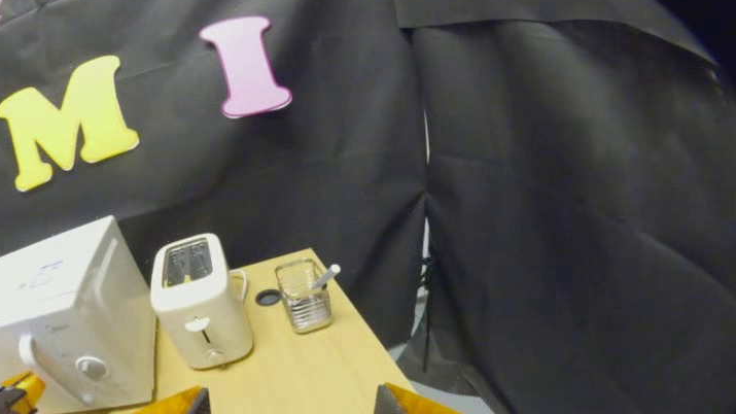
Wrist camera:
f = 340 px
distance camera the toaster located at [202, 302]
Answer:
397 mm.
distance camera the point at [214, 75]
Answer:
673 mm.
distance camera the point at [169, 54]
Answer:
611 mm.
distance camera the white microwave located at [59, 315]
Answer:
233 mm.
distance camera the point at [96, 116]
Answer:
563 mm.
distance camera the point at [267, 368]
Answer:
450 mm.
